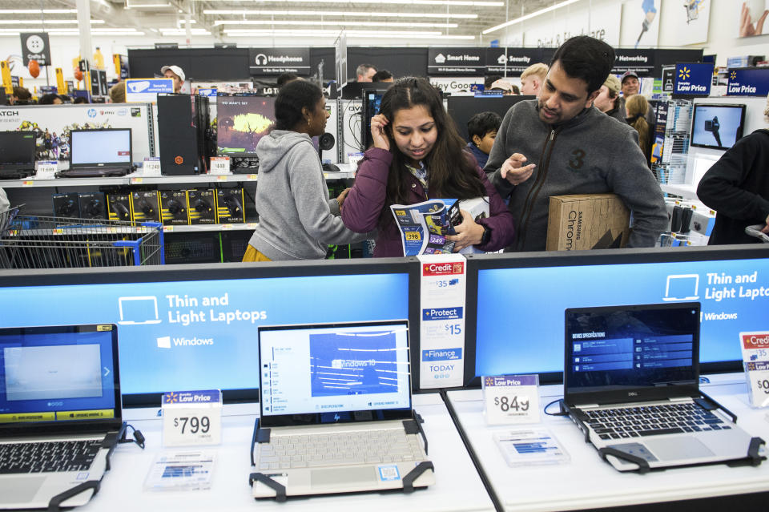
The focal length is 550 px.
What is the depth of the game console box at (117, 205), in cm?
422.7
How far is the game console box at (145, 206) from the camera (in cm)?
423.4
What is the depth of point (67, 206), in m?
4.129
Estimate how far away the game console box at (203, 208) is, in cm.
427.3
